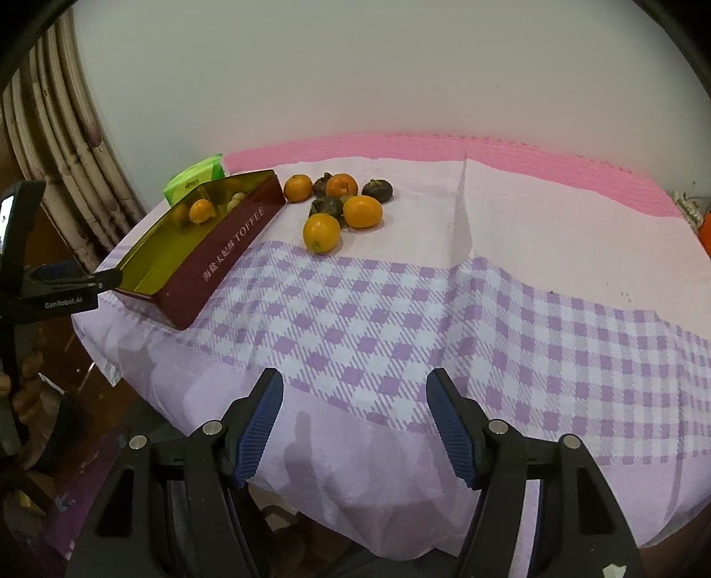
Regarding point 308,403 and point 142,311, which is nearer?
point 308,403

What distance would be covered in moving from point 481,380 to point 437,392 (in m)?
0.056

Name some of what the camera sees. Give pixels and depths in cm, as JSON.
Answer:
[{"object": "desk", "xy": [445, 311], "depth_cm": 19.3}]

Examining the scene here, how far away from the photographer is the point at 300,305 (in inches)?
8.61

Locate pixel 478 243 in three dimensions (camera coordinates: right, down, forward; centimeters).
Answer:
(10.6, -4.9, 21.1)

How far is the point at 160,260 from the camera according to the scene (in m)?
0.333

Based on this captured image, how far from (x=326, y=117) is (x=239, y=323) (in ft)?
1.690

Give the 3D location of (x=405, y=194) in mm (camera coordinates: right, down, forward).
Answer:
(63, -131, 311)

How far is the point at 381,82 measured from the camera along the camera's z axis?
409mm

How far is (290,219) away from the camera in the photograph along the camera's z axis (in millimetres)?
314

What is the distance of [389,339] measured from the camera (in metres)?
0.189

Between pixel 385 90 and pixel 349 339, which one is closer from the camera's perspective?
pixel 349 339

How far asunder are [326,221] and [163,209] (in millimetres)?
508

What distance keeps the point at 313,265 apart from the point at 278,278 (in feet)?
0.114

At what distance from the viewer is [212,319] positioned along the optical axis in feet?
0.745

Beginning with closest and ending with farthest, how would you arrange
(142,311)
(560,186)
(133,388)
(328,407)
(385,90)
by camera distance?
(328,407)
(133,388)
(142,311)
(560,186)
(385,90)

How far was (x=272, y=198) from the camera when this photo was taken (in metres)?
0.328

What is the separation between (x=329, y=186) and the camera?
0.301 m
